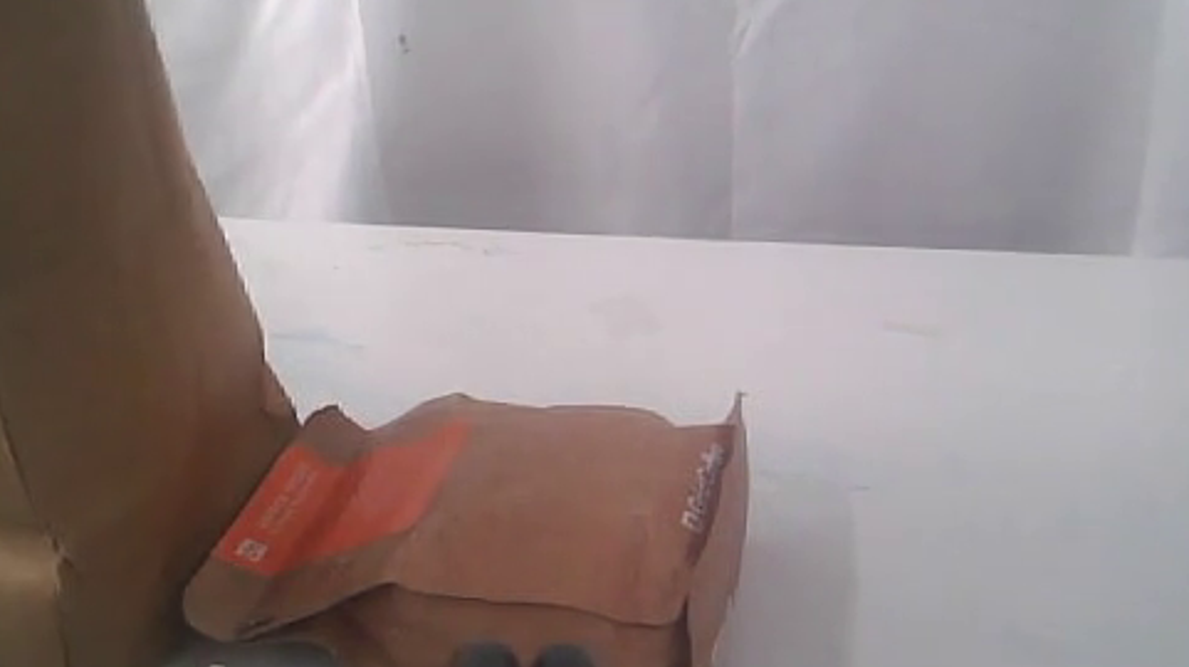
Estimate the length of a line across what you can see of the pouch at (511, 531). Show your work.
True size ≈ 17.3 cm
Opposite edges: (263, 482), (739, 577)
Size in the image = √((739 - 263)² + (577 - 482)²) = 485 px
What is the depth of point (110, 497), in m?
0.373
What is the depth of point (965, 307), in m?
0.634
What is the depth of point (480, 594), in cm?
37.8
